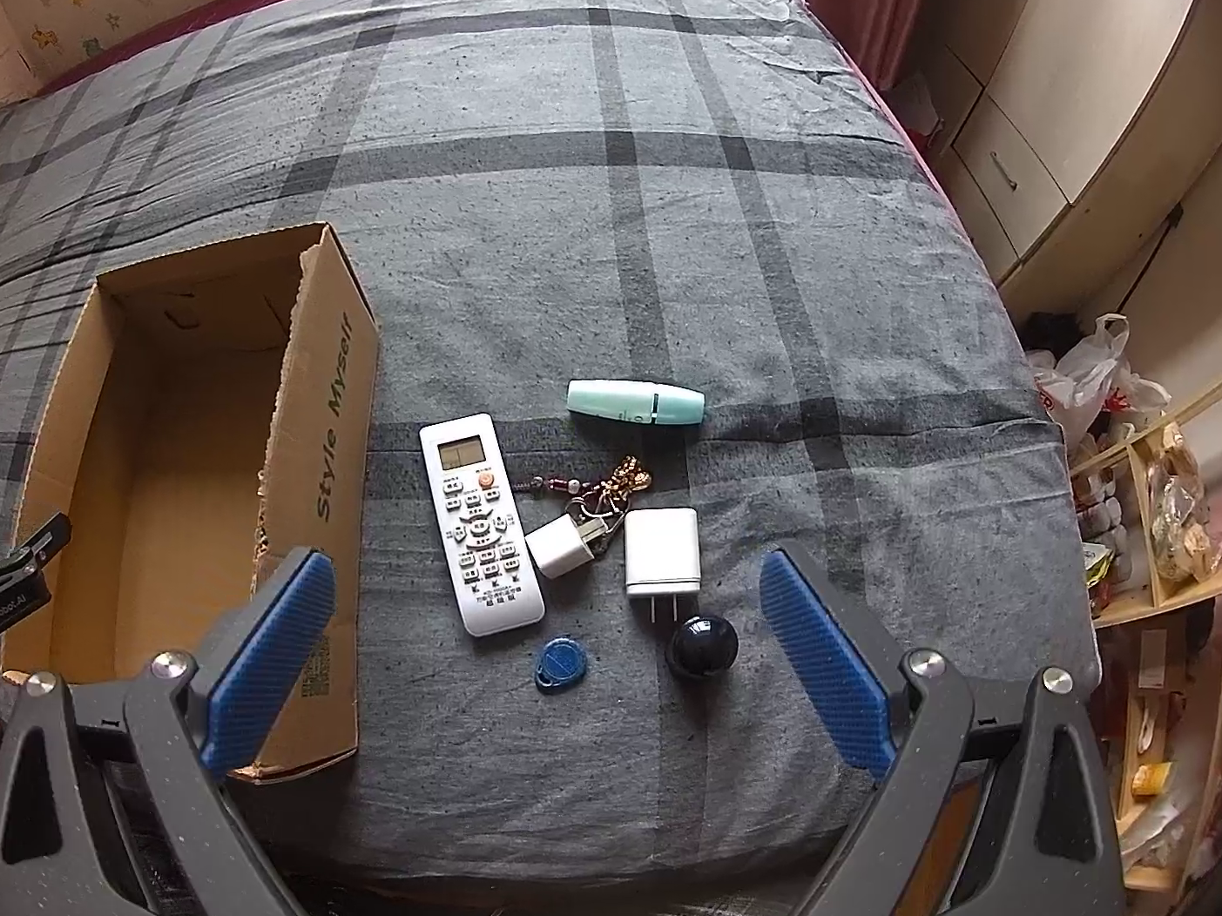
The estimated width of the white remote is 1.8 in.
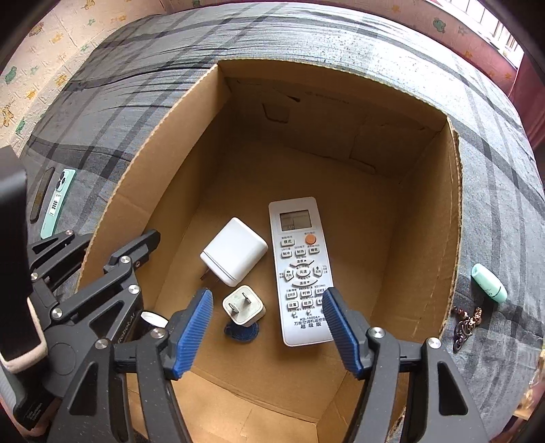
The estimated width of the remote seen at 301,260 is 1.8 in.
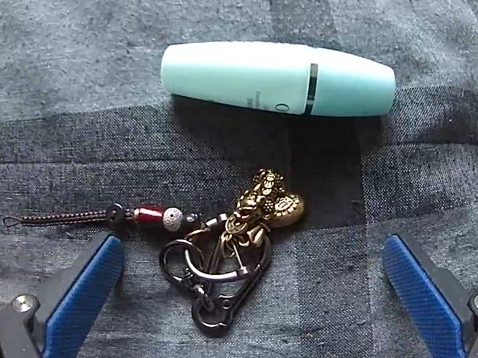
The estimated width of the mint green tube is 1.0 in.
